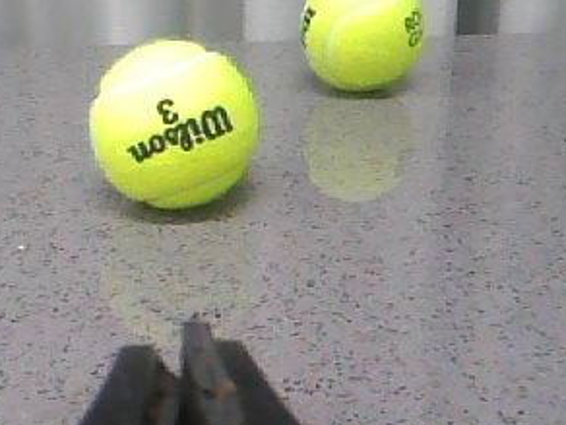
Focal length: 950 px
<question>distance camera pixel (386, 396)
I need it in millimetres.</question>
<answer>277 millimetres</answer>
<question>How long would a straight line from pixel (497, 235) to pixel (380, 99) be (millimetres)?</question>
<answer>173 millimetres</answer>
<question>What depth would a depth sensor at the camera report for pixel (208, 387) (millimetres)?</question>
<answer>103 millimetres</answer>
